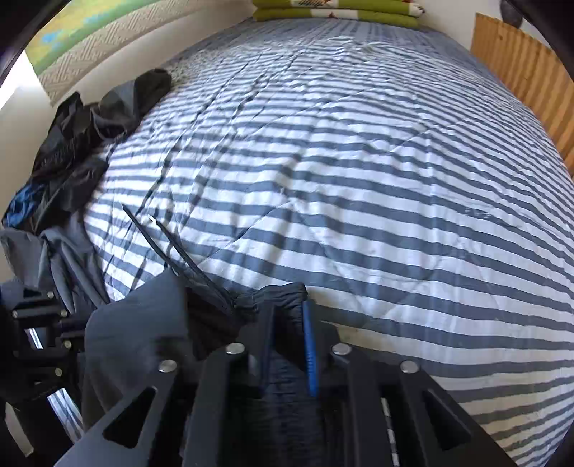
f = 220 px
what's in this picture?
a gripper is over some dark clothing lying on a bed with a striped cover.
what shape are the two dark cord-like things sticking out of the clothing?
long and thin
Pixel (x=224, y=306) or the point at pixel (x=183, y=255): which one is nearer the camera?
Pixel (x=224, y=306)
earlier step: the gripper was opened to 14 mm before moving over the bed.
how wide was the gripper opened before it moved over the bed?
14 mm
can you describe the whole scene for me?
a bed is covered with a blue-grey and white striped sheet, and there's dark crumpled clothing at the front and along the left side. black gripper parts show at the bottom and left edges. at the far end there's something green, and a slatted wooden-looking surface is at the upper right.
